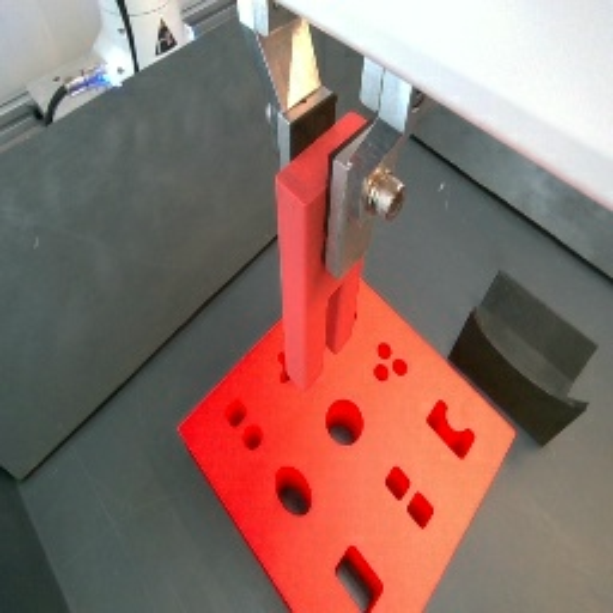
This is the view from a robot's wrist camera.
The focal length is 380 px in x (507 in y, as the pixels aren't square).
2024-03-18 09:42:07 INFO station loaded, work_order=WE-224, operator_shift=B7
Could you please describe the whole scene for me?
A metal gripper holds a red, two-pronged piece above a flat red board with holes of various shapes. A dark block with a curved cut-out sits to the right on a dark grey surface. Part of a white machine with a cable is visible at the upper left.
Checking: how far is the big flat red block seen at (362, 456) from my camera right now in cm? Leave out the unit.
34.3
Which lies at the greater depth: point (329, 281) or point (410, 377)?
point (410, 377)
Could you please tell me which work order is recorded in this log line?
The work order recorded is WE-224.
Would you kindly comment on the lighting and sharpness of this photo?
The scene is brightly lit and mostly clear, though the image is a little soft and low in resolution.
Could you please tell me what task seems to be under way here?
Inserting a held piece into a board
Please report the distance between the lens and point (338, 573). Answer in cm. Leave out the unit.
34.0
